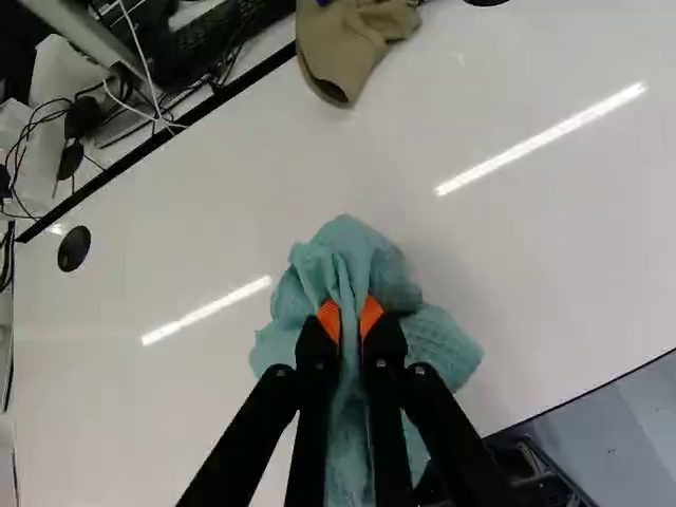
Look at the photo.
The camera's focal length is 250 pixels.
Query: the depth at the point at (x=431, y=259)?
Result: 29.3cm.
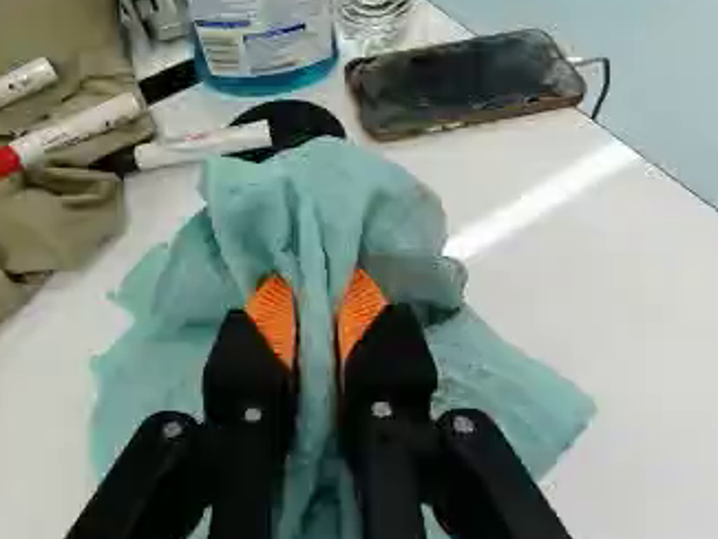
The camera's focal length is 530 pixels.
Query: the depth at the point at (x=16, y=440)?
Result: 26.7cm.
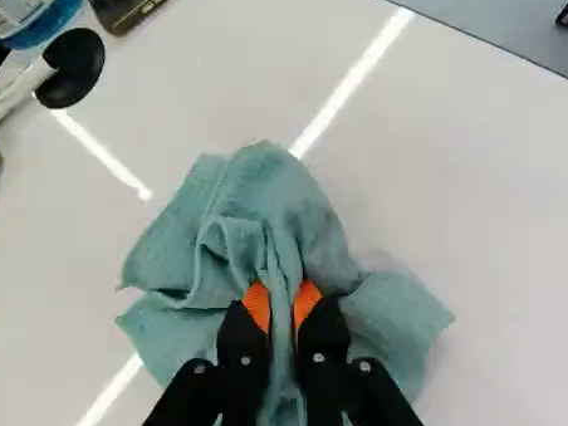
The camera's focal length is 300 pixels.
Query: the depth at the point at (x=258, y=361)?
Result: 11.2cm.
